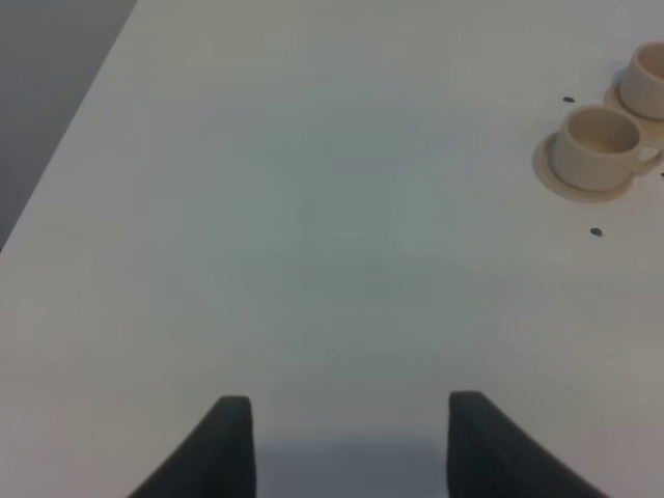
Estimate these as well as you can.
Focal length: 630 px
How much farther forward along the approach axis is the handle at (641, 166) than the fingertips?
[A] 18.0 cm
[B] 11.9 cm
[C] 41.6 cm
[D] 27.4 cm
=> [D] 27.4 cm
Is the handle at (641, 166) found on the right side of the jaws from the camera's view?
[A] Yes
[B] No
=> [A] Yes
